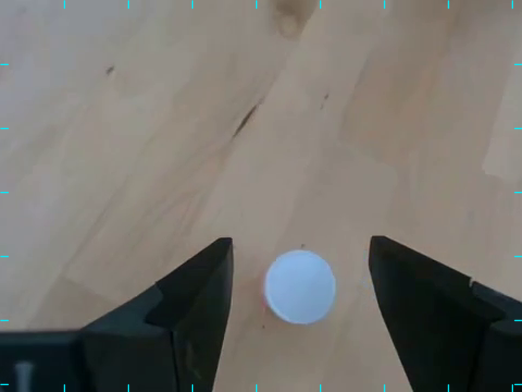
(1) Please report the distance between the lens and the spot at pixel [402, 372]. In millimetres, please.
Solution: 178
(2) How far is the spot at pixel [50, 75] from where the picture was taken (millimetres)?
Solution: 216
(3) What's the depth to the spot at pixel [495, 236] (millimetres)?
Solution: 202
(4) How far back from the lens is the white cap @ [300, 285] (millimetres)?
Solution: 127
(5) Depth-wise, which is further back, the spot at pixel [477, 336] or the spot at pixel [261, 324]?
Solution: spot at pixel [261, 324]
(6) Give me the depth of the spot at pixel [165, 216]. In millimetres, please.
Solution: 195
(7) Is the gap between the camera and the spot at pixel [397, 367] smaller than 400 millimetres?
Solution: Yep
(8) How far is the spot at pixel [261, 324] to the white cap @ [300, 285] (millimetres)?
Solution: 65
